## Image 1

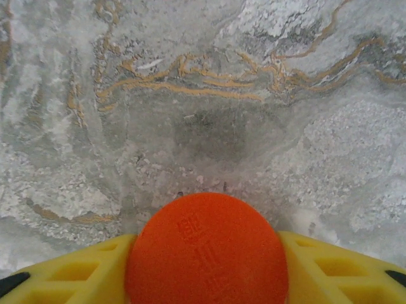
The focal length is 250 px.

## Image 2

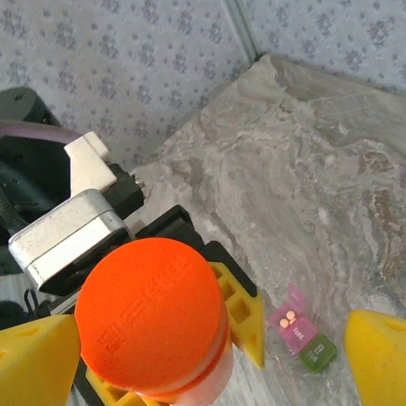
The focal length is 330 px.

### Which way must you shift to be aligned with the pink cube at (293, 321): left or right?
right

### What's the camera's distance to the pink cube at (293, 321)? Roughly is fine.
430 millimeters

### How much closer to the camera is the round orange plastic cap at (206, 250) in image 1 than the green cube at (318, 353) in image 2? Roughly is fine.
304 millimeters

